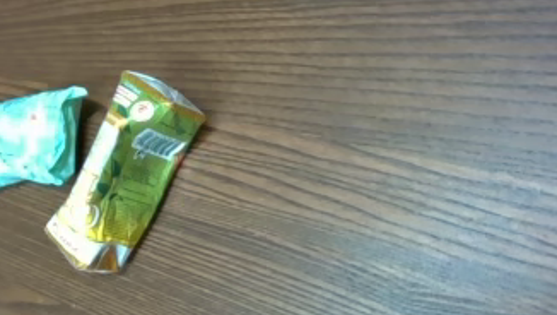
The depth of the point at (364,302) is 13.3 in.
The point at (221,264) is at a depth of 14.6 in.
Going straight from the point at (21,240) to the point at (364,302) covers 11.0 in.
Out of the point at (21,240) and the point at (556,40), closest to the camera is the point at (556,40).
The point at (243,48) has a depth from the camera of 15.9 in.
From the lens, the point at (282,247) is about 14.2 in away.
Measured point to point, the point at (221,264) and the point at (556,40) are 9.4 in apart.
